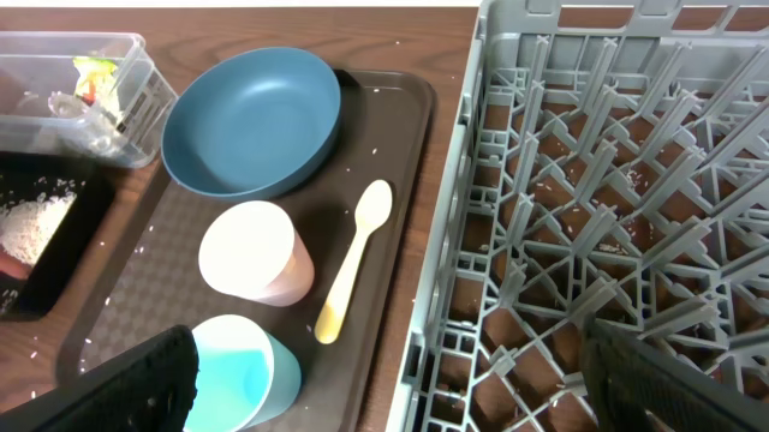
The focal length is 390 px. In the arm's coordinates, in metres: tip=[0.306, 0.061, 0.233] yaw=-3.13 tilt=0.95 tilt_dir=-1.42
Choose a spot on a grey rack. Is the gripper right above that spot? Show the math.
Grey rack: at (602, 216)
Going straight down, the gripper lands at: (437, 406)
Gap right in the picture: about 0.123 m
Gap up in the picture: about 0.114 m
Picture right, in the arm's axes = (cos(yaw), sin(yaw)) = (cos(-3.13), sin(-3.13)) = (-1.000, -0.012)
Picture up, in the arm's axes = (-sin(yaw), cos(yaw)) = (0.012, -1.000)
Move = gap right * picture right + gap up * picture up = 0.123 * (-1.000, -0.012) + 0.114 * (0.012, -1.000) = (-0.122, -0.115) m
Target = tip + move = (0.306, 0.061) + (-0.122, -0.115) = (0.184, -0.054) m
Length of the move = sqrt((-0.122)^2 + (-0.115)^2) = 0.168 m
Lined up (within 0.02 m)? 0.168 >= 0.02, so no
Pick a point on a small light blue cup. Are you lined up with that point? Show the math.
Small light blue cup: at (249, 376)
Going straight down, the gripper lands at: (437, 406)
Gap right in the picture: about -0.158 m
Gap up in the picture: about 0.023 m
Picture right, in the arm's axes = (cos(yaw), sin(yaw)) = (cos(-3.13), sin(-3.13)) = (-1.000, -0.012)
Picture up, in the arm's axes = (-sin(yaw), cos(yaw)) = (0.012, -1.000)
Move = gap right * picture right + gap up * picture up = -0.158 * (-1.000, -0.012) + 0.023 * (0.012, -1.000) = (0.158, -0.021) m
Target = tip + move = (0.306, 0.061) + (0.158, -0.021) = (0.464, 0.040) m
Length of the move = sqrt(0.158^2 + (-0.021)^2) = 0.159 m
Lined up (within 0.02 m)? 0.159 >= 0.02, so no
